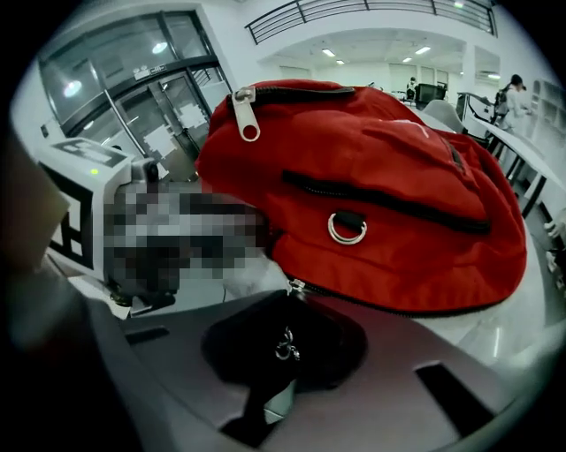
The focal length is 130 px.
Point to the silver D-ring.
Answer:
(347,230)

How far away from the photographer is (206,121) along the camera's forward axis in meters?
2.234

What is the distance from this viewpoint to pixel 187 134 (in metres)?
2.027

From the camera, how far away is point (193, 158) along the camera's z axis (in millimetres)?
2292

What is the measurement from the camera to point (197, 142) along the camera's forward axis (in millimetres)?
2254

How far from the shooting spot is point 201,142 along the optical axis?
231.8cm
